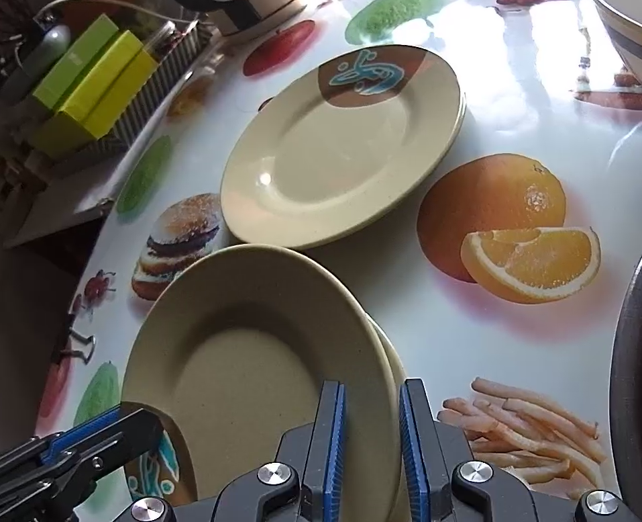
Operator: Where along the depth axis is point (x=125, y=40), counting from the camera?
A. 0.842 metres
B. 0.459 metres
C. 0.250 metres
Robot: B
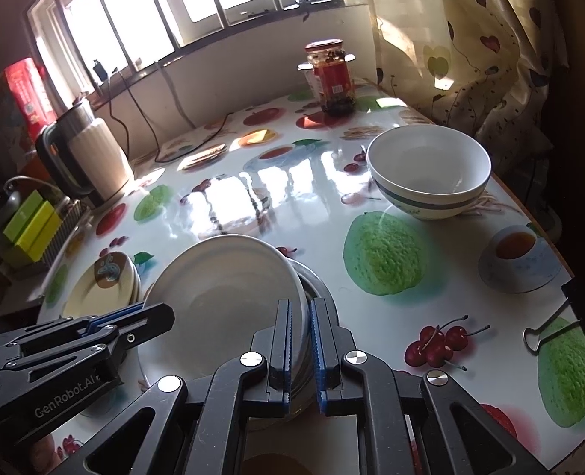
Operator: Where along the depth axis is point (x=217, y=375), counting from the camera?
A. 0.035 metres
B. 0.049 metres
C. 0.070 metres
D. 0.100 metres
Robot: C
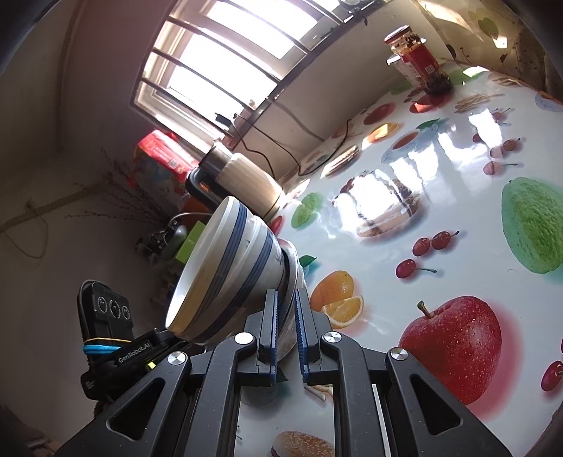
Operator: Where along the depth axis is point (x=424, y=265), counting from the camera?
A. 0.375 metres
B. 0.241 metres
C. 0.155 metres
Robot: C
